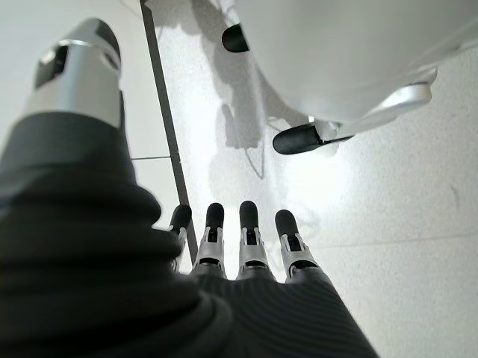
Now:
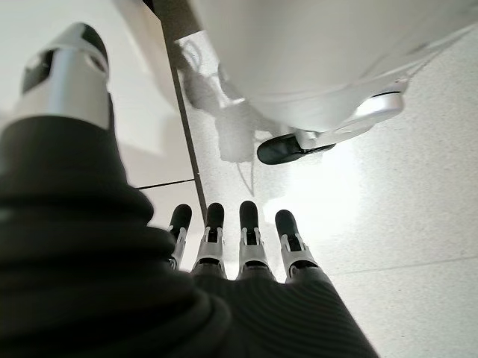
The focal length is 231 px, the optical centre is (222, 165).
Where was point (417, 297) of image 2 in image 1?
[376, 272]
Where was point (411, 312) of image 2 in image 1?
[370, 286]
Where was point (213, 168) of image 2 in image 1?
[195, 147]
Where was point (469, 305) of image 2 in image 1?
[425, 282]
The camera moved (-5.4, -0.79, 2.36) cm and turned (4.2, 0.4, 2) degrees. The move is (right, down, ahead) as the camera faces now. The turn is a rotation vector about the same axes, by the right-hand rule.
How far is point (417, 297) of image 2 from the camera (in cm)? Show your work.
Same point in image 1: (376, 272)
Lens distortion: too large to triangulate
Estimated depth ≈ 49.5 cm
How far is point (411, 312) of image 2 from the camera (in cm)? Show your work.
Same point in image 1: (370, 286)
Lens distortion: too large to triangulate
Estimated depth ≈ 49.5 cm
